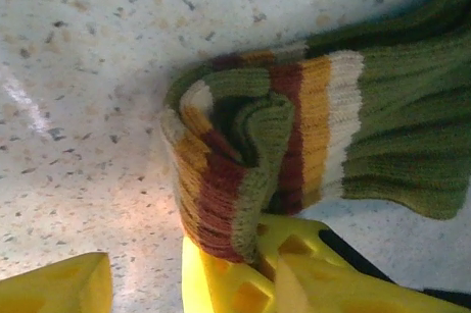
[request] To line the hand up with the olive green sock at column 402, row 103, how far left or right, and how far up or down? Report lengths in cm.
[reply] 7.1cm to the right, then 1.9cm up
[request] Tell me the distance between the camera and the olive green sock at column 402, row 103. Report lengths in cm.
[reply] 13.4cm
